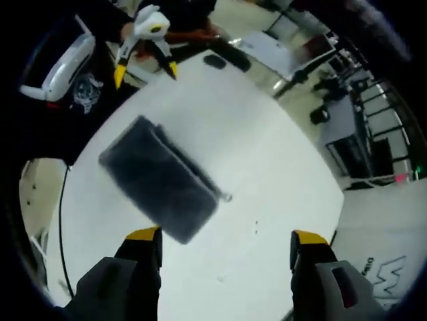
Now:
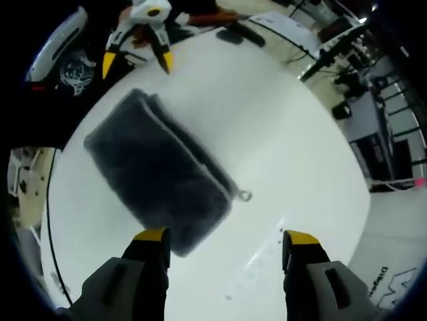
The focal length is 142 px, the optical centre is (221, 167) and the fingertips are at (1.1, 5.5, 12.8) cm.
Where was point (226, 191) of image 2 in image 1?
[214, 195]
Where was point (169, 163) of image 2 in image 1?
[172, 176]
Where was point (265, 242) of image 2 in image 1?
[248, 234]
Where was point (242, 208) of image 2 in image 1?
[226, 208]
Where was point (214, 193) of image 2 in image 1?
[205, 198]
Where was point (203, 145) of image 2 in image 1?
[196, 159]
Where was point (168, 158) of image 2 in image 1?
[171, 172]
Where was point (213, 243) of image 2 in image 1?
[205, 234]
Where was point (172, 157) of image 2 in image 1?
[174, 172]
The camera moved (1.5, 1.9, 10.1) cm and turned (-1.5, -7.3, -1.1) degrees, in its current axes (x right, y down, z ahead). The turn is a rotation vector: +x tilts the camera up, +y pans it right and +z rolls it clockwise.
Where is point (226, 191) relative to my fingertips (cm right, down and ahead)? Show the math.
Match in image 1: (214, 195)
Lens distortion: small
With the camera's turn undone = (214, 195) rotated by (1.5, 7.3, 1.1) degrees = (232, 191)
Disparity in x = 232 - 226 = 6 px, too small to triangulate
Depth by eye ≈ 24.9 cm
Right of the camera = (x - centre x) · depth / focal length = (226 - 221) · 24.9 / 142 = 0.9 cm
Down from the camera = (y - centre y) · depth / focal length = (191 - 167) · 24.9 / 142 = 4.2 cm
Offset = (right, down, depth) - fingertips = (0.9, 4.2, 24.9) - (1.1, 5.5, 12.8) = (-0.2, -1.3, 12.1) cm
Between the fingers? no
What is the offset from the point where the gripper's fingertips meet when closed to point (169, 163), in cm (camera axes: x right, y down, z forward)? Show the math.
Match in image 1: (172, 176)
Lens distortion: small
With the camera's turn undone = (172, 176) rotated by (1.5, 7.3, 1.1) degrees = (191, 171)
Disparity in x = 191 - 169 = 22 px
Pixels from centre = 191 - 221 = -30 px
Depth = (focal length · move right - pixels from centre · move ahead) / disparity = (142 · 1.5 - (-30) · 10.1) / 22 = (213 - (-303)) / 22 = 516 / 22 = 23.5 cm
Right of the camera ≈ -9.1 cm
Down from the camera ≈ -0.6 cm
Offset = (right, down, depth) - fingertips = (-9.1, -0.6, 23.5) - (1.1, 5.5, 12.8) = (-10.2, -6.1, 10.7) cm
Between the fingers? no
